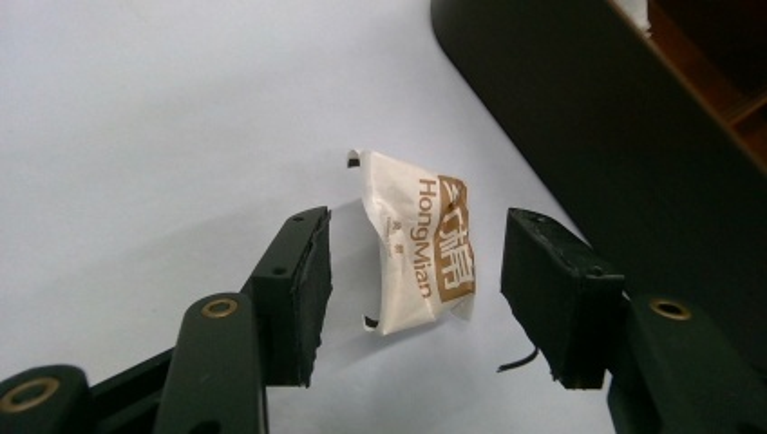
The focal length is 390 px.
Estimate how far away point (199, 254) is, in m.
0.123
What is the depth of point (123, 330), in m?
0.113
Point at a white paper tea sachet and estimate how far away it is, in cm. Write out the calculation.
Position in the image: (413, 199)
Opposite edges: (405, 163), (423, 323)
Apparent size = sqrt((423 - 405)^2 + (323 - 163)^2) = 161 px
Real size: about 5.0 cm
Depth = focal length * real size / apparent size = 390 * 5.0 / 161 = 12.1 cm
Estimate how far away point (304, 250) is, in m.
0.079
